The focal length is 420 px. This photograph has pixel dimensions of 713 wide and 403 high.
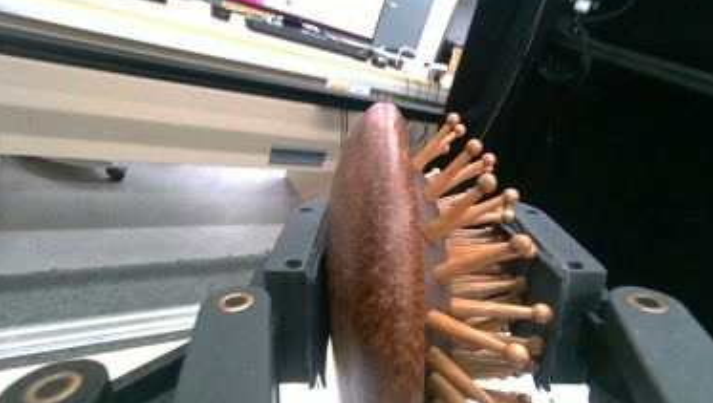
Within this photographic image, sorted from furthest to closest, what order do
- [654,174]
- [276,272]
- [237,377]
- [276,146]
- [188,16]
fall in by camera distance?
[276,146] → [188,16] → [654,174] → [276,272] → [237,377]

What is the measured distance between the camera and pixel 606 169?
120.1cm

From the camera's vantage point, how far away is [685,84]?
37.67 inches

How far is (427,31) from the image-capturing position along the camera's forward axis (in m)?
4.18

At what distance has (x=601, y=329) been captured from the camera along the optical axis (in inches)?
2.85

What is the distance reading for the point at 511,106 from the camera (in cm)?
131.3

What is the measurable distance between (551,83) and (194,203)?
141.0 cm

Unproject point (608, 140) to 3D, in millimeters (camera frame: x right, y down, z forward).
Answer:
(745, -181, 1195)

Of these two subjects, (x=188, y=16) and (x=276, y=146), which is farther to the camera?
(x=276, y=146)

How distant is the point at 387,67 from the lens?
1.55 meters

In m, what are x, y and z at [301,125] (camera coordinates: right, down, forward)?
(-0.189, -0.262, 1.439)

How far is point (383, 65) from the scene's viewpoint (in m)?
1.51

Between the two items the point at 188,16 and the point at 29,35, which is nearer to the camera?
the point at 29,35

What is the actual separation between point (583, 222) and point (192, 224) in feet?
4.53

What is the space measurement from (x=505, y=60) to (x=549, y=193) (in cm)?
46.0

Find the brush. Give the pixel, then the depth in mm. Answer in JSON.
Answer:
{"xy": [377, 295], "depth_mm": 70}

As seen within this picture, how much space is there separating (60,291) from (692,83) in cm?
171.4

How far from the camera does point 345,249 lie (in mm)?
80
